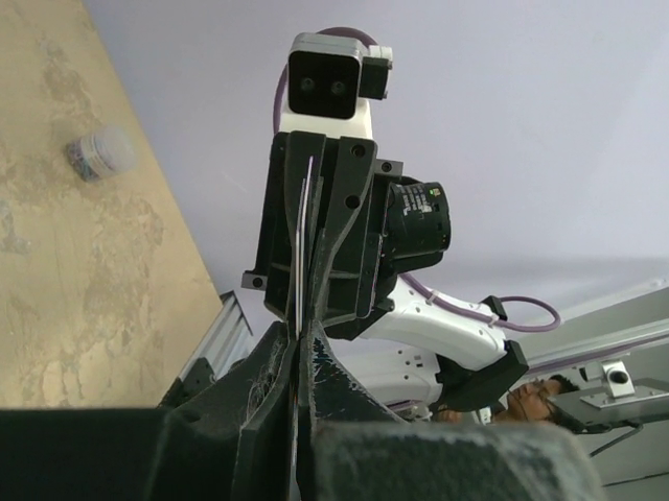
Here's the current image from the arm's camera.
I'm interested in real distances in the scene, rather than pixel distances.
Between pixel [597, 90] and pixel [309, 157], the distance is 672 millimeters.
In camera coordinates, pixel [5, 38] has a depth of 487 millimeters.
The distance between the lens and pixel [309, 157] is 246 millimeters.
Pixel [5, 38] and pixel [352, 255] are 503 millimeters apart.
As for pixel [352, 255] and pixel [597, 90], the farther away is pixel [597, 90].
